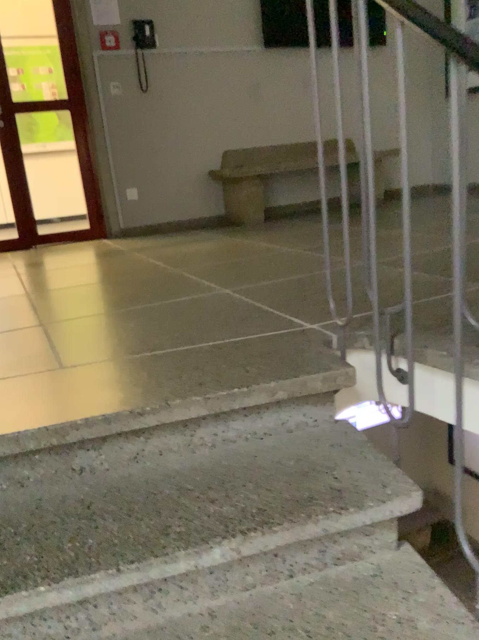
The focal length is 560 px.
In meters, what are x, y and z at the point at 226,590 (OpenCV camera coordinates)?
(-0.03, 0.54, 1.12)

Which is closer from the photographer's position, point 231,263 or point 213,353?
point 213,353

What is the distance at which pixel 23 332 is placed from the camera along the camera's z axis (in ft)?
6.42

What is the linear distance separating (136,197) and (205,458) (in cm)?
376

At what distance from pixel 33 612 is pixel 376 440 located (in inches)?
32.0

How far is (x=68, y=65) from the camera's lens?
437 cm

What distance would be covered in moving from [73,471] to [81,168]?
3790mm

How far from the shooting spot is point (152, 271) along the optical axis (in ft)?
9.52

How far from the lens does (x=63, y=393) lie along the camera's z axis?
1.38m

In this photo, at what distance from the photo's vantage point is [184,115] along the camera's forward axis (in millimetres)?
4761

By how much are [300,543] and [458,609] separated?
31 centimetres

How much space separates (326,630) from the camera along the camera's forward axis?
1.02 meters

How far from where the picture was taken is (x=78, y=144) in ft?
14.8

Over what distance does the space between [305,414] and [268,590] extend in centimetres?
43

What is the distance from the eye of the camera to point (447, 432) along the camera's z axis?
1127 mm

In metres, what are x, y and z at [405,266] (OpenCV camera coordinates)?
(0.30, -0.10, 1.02)

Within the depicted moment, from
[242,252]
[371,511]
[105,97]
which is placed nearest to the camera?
[371,511]

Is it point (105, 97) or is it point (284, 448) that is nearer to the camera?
point (284, 448)

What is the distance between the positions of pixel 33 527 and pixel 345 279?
1.01 m

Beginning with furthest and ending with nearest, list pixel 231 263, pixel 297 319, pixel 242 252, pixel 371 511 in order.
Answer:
pixel 242 252
pixel 231 263
pixel 297 319
pixel 371 511

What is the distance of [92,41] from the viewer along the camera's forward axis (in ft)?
14.4

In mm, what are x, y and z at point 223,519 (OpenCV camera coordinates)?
(-30, 387, 1097)

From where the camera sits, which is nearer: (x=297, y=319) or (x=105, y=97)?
(x=297, y=319)
